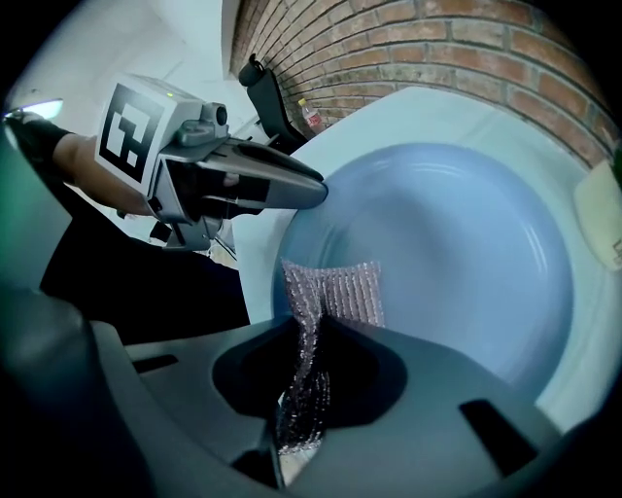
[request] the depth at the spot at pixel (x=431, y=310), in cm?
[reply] In camera coordinates, the spot at pixel (x=431, y=310) has a depth of 8.5 centimetres.
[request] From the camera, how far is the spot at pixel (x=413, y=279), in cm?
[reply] The z-distance from the camera to the spot at pixel (x=413, y=279) is 10.0 centimetres.
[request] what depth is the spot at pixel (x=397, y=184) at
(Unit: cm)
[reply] From the lens, the spot at pixel (x=397, y=184) is about 13.1 centimetres away.
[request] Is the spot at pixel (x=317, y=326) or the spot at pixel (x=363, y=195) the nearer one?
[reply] Depth-wise, of the spot at pixel (x=317, y=326) and the spot at pixel (x=363, y=195), the nearer is the spot at pixel (x=317, y=326).
